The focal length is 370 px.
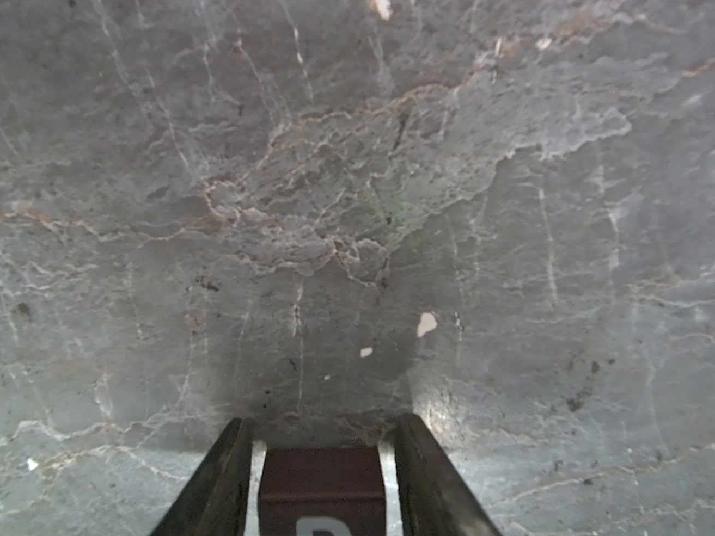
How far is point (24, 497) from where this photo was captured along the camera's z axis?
0.098 m

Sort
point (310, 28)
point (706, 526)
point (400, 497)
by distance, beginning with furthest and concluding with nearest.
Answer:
point (706, 526) > point (400, 497) > point (310, 28)

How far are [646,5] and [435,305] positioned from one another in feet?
0.244

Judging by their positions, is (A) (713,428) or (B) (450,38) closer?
(B) (450,38)

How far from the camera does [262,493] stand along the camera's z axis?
0.087 m

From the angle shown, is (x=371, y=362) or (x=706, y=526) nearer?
(x=371, y=362)

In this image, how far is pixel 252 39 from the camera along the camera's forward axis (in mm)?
73

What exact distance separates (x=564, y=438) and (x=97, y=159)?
13.3 centimetres

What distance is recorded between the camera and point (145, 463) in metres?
0.098

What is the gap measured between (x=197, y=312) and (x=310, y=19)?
0.224 feet

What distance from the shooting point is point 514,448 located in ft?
0.343

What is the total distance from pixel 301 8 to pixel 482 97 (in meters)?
0.043

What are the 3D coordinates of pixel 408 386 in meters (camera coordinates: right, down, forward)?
(0.012, 0.028, 0.098)

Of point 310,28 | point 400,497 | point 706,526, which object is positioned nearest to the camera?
point 310,28

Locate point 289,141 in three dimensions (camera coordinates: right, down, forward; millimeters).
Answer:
(-16, -27, 79)

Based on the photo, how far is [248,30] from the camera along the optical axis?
0.238 ft

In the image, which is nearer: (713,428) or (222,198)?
(222,198)

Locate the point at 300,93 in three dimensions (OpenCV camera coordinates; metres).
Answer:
(-0.013, -0.036, 0.077)

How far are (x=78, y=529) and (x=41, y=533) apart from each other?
0.035 feet

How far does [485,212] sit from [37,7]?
107 mm

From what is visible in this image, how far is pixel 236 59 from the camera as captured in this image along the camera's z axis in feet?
0.243

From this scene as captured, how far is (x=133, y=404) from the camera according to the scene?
0.093m

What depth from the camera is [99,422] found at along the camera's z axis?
9.4 centimetres
